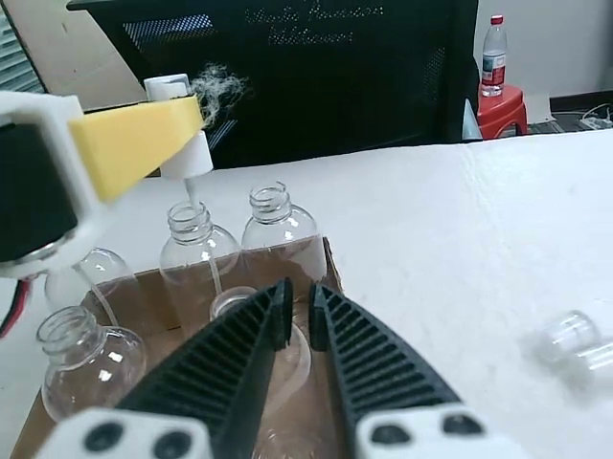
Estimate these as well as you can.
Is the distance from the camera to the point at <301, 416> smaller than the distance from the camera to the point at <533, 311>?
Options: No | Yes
Yes
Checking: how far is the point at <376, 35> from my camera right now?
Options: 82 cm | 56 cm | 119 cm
56 cm
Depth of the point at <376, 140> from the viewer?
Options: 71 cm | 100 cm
71 cm
